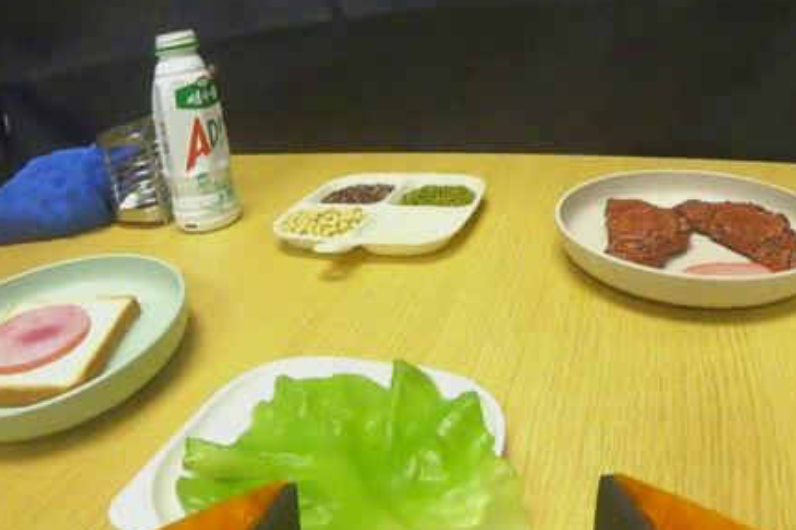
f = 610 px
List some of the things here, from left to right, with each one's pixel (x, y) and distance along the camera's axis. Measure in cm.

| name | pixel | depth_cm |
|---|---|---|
| clear glass cup | [130, 150] | 53.4 |
| white bottle | [187, 115] | 48.4 |
| white divided tray | [388, 229] | 47.0 |
| brown fried meat | [638, 231] | 41.6 |

